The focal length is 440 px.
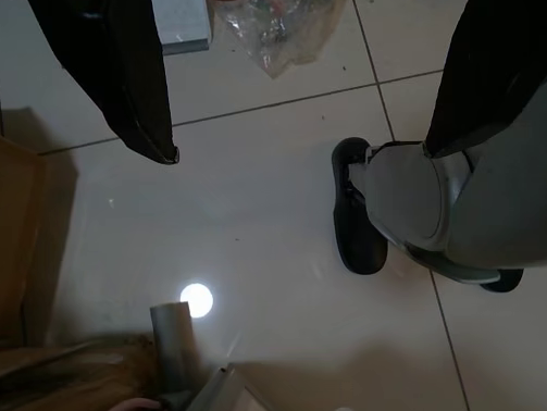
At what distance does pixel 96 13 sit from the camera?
6.5cm

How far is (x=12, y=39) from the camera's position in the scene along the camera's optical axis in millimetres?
611

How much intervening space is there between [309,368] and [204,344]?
14.7cm

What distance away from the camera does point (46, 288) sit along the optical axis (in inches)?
23.39

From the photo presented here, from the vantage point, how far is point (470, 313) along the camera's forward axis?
61.9cm

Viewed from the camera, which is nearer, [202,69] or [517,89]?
[517,89]

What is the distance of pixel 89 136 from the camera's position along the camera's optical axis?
2.007 ft

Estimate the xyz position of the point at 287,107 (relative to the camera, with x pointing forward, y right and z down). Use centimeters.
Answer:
(61.2, 1.9, -13.7)

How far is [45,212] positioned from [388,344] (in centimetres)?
50.6

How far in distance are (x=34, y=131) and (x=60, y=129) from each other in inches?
1.44

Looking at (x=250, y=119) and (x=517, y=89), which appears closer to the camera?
(x=517, y=89)

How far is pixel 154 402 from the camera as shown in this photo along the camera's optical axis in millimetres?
425

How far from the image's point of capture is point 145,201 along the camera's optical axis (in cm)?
60.8

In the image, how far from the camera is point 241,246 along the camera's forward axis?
0.612 meters

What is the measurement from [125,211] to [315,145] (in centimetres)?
28.0

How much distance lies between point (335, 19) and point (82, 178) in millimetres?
428

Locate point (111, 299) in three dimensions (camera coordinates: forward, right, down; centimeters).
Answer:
(60.1, -22.3, 13.0)

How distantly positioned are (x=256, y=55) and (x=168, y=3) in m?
0.137

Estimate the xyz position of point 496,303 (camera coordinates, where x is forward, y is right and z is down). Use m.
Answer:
(0.622, 0.311, 0.137)

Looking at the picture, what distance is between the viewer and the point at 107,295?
0.601 m
